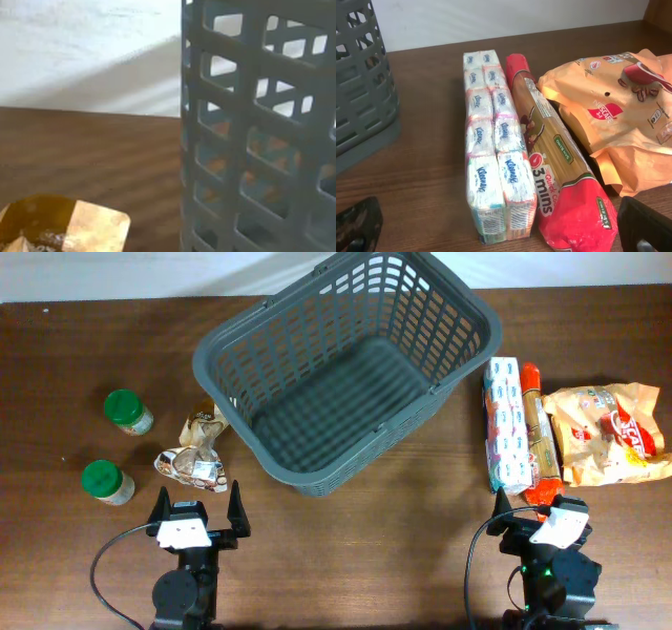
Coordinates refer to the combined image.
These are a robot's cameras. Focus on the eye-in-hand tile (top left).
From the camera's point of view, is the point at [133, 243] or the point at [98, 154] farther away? the point at [98, 154]
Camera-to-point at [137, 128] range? 23 in
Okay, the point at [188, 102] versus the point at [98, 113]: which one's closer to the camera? the point at [188, 102]
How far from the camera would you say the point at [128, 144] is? 22 in
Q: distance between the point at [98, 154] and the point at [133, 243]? 6 in
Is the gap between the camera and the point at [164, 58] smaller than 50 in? yes
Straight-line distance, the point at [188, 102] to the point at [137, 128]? 15 in
